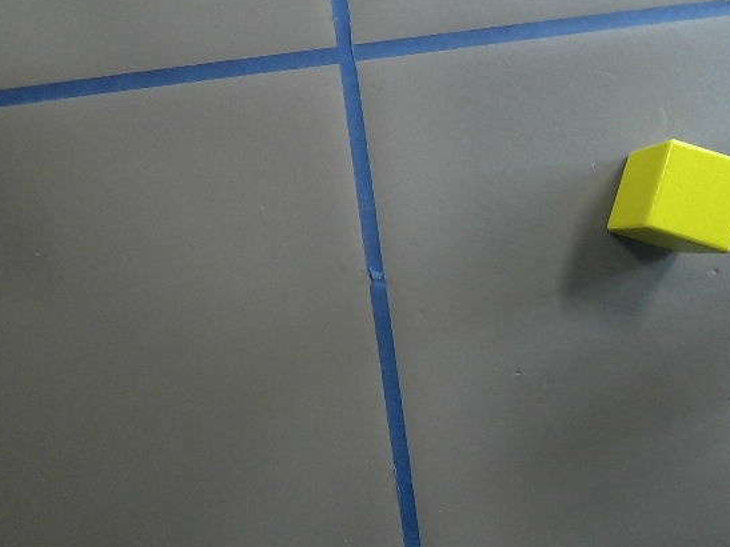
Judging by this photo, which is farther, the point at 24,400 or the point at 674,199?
the point at 24,400

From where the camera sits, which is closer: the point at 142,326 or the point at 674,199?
the point at 674,199

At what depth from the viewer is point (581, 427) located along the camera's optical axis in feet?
1.247

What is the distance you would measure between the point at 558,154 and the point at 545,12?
85 millimetres

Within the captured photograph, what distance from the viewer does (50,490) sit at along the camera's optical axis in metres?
0.365

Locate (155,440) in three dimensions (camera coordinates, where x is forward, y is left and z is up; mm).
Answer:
(367, 124, -99)

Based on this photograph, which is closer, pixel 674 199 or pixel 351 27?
pixel 674 199

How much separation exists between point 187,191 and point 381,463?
0.199 meters

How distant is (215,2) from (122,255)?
159 millimetres

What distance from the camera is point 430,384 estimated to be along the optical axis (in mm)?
375

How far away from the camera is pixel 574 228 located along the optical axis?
375 millimetres

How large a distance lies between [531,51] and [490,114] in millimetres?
45

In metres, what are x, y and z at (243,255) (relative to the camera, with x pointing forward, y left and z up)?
(0.366, 0.072, 0.011)

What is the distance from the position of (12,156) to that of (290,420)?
225 millimetres

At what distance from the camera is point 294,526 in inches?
14.70

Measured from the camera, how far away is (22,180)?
0.358m

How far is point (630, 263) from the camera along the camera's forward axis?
378 millimetres

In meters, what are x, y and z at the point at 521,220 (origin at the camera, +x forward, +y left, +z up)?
(0.374, -0.094, 0.032)

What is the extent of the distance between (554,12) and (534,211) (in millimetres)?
119

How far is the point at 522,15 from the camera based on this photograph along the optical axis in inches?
14.53

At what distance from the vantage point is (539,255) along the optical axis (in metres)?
0.375
